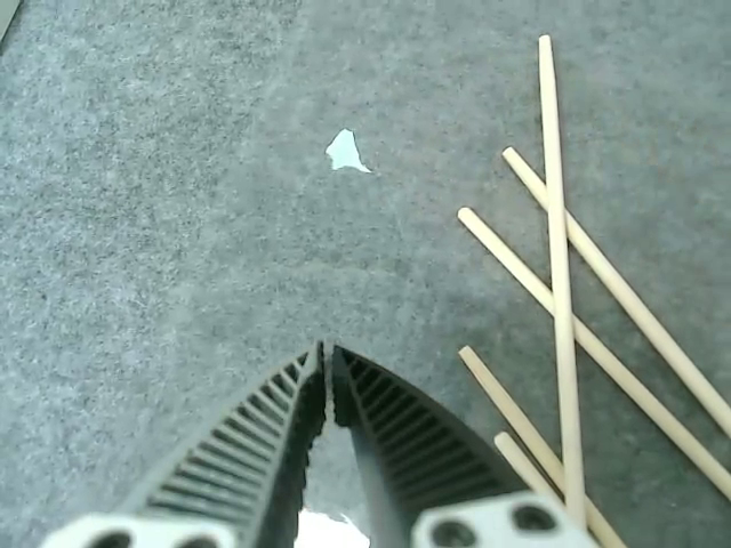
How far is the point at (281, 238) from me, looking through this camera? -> 19.1cm
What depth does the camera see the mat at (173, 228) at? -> 19.9cm
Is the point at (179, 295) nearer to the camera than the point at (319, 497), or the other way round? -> the point at (319, 497)
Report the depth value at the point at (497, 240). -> 17.5cm
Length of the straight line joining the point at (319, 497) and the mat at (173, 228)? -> 11.2cm
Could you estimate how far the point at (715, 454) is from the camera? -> 15.1cm
